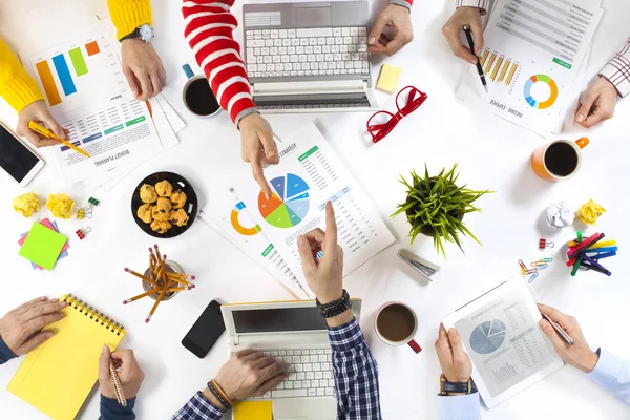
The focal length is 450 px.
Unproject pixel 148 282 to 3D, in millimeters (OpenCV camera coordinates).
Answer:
(-438, 192, 1176)

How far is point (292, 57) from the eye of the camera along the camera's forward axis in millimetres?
1159

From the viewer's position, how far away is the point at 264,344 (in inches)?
45.0

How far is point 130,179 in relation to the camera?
1211mm

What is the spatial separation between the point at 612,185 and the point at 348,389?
33.9 inches

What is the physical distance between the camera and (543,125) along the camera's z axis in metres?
1.18

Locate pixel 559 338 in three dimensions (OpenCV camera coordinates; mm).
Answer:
(615, 324, 1126)

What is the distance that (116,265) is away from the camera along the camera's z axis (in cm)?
121

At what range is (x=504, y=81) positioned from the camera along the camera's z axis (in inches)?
46.6

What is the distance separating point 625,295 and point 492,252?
357 millimetres

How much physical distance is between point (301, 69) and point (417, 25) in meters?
0.34

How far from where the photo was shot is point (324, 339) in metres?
1.13

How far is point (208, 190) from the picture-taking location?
1195 millimetres

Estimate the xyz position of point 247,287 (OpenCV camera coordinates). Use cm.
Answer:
(-18, 21, 119)

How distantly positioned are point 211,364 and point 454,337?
635 mm

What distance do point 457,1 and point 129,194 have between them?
3.35ft

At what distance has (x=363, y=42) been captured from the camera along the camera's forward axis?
1.16 meters

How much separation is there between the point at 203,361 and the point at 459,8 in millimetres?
1153
